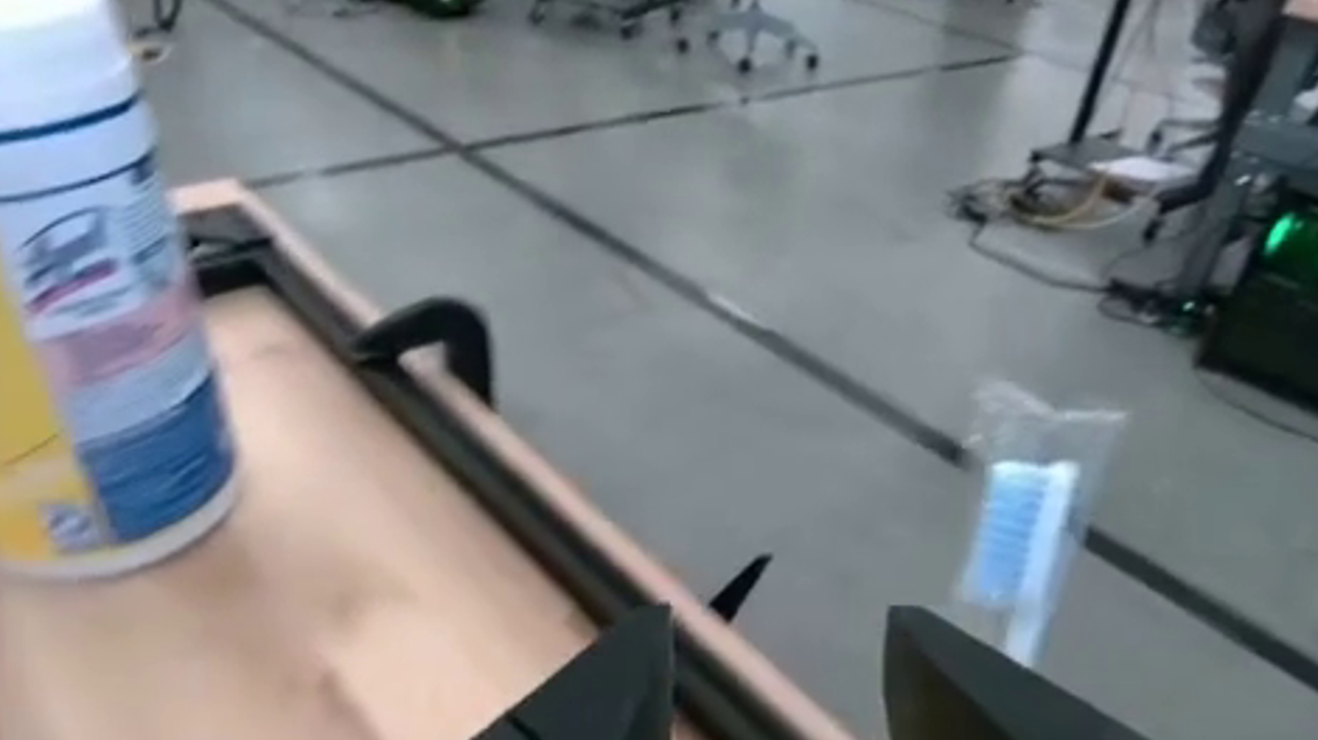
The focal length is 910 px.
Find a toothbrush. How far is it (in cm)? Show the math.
Pixel: (1019, 539)
Edges: (973, 547), (1060, 567)
Size in the image = sqrt((1060 - 973)^2 + (567 - 547)^2) = 89 px
Actual size: about 1.6 cm
Distance = focal length * actual size / size in the image = 910 * 1.6 / 89 = 16.4 cm
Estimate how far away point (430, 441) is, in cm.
45.2
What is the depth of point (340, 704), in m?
0.34
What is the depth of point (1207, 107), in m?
3.26
